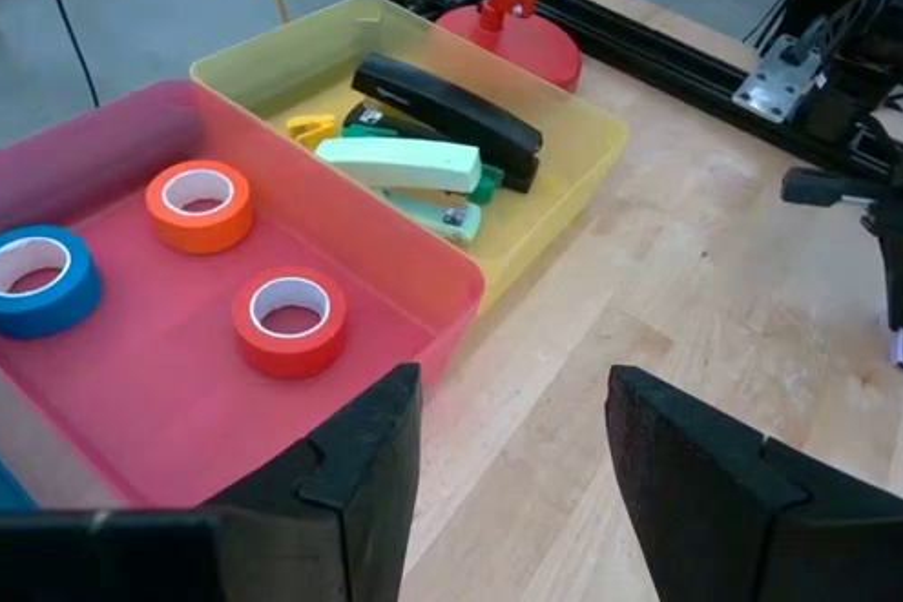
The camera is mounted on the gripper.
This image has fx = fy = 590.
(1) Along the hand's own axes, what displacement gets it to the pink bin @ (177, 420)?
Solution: The gripper should go 15.5 cm left, 11.7 cm down and 16.5 cm forward.
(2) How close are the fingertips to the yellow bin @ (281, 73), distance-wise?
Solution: Around 41.8 cm, I'd say.
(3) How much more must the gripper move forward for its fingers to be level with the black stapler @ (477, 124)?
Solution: The black stapler @ (477, 124): 34.2 cm.
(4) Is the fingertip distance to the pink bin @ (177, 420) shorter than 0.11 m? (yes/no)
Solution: no
